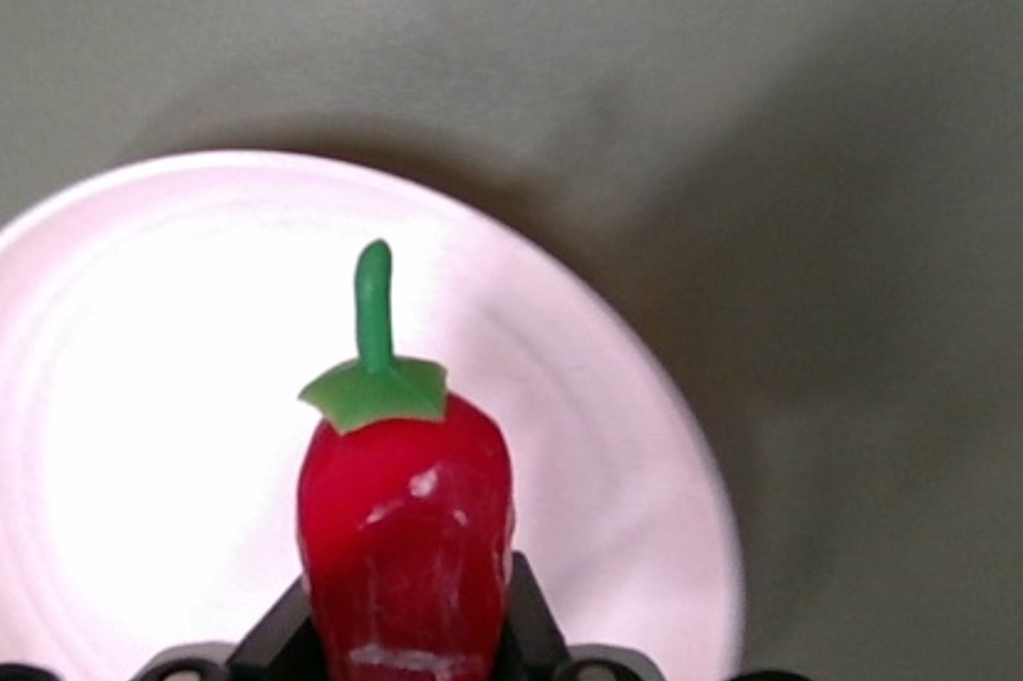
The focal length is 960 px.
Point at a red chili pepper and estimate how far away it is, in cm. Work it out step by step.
Position in the image: (407, 506)
Edge pixels: (298, 531), (511, 531)
Size in pixels = 511 − 298 = 213 px
True size ≈ 2.9 cm
Distance = focal length × true size ÷ size in pixels = 960 × 2.9 ÷ 213 = 13.1 cm
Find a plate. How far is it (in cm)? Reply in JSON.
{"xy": [105, 427], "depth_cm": 23.2}
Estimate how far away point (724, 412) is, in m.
0.213
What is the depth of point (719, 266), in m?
0.204
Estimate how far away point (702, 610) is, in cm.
20.5
